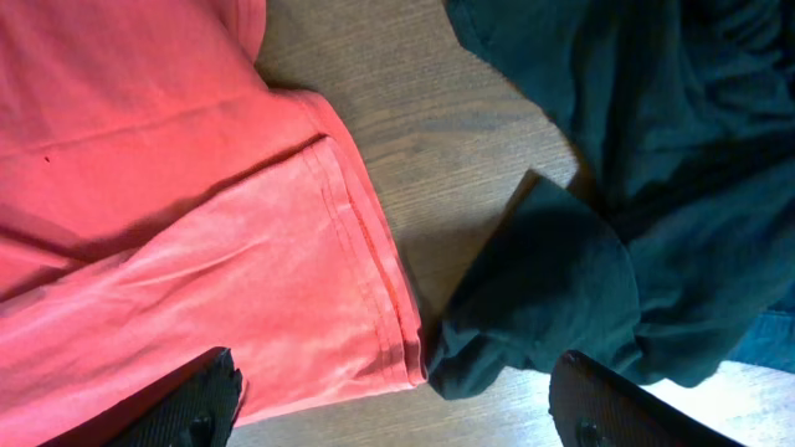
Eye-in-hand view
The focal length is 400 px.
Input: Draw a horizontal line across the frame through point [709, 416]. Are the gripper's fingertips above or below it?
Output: Above.
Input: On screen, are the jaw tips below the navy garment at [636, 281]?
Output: Yes.
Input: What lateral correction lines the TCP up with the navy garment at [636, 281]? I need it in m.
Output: 0.122 m right.
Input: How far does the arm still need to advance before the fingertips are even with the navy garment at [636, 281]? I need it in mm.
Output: ~101 mm.
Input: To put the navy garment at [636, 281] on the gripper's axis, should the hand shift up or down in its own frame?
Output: Down.
